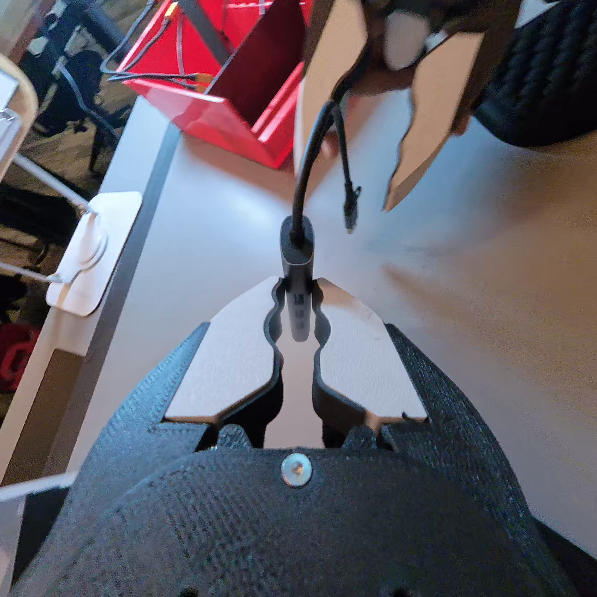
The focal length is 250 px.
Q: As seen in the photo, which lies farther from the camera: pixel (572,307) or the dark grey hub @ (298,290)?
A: pixel (572,307)
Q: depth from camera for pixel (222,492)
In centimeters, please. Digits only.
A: 4.7
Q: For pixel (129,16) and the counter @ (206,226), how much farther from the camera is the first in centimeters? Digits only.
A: 258.9
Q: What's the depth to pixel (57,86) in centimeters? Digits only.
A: 155.2
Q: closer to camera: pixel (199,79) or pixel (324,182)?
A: pixel (324,182)
